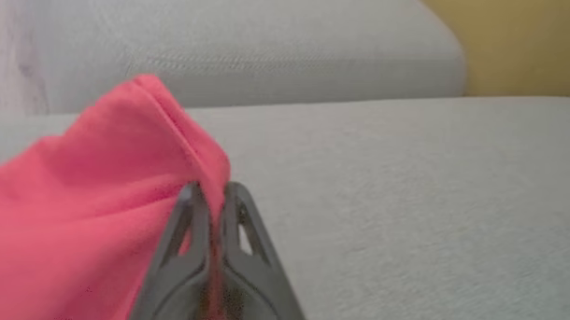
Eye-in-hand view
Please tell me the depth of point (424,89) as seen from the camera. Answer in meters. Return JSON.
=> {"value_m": 0.661}
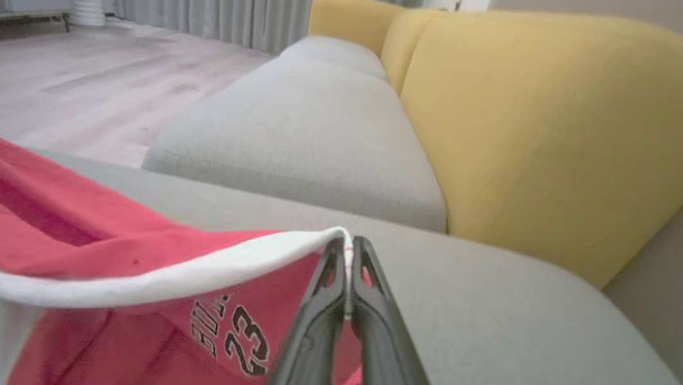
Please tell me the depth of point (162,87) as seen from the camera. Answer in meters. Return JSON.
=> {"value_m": 1.806}
